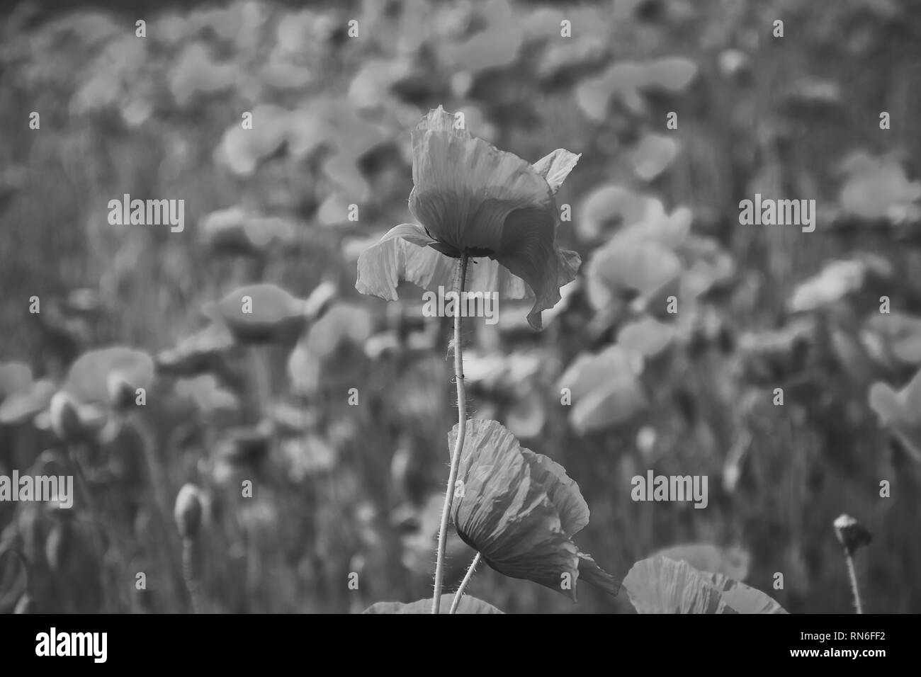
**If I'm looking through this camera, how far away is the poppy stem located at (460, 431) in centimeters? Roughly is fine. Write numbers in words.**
Fifty-four centimetres

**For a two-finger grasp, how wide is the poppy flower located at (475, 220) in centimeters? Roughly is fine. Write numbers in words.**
Seven centimetres

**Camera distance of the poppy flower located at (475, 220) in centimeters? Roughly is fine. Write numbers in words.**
Fifty-seven centimetres

